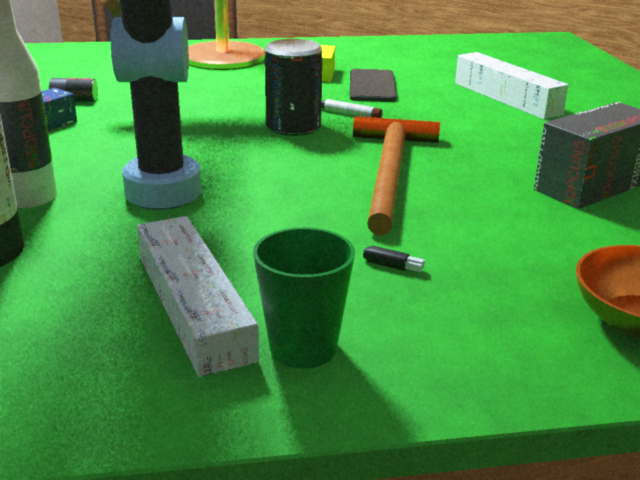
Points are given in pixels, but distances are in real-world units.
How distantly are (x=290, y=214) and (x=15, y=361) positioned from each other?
0.324 m

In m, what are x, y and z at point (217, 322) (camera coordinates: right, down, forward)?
(-0.076, 0.061, 0.580)

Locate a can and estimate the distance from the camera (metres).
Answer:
(293, 86), 0.987 metres

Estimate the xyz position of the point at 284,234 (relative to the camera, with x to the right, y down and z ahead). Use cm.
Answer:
(-2.7, -0.4, 60.1)

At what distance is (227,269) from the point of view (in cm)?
71.8

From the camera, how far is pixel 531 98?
1.104 metres

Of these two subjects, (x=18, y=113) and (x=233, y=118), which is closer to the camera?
(x=18, y=113)

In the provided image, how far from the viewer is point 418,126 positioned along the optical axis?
99.5cm

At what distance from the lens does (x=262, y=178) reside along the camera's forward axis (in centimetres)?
90.0

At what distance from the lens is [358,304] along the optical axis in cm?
67.0

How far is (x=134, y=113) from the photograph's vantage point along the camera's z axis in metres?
0.800

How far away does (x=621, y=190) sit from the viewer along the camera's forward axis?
877 millimetres

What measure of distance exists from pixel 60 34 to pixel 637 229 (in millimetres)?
4069

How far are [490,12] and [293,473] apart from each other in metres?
2.928

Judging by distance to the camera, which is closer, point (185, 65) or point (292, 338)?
point (292, 338)

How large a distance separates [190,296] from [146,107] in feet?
0.848

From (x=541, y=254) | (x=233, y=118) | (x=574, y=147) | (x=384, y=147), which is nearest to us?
(x=541, y=254)

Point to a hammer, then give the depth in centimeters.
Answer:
[390, 161], 88.5 centimeters

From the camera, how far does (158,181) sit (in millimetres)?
807
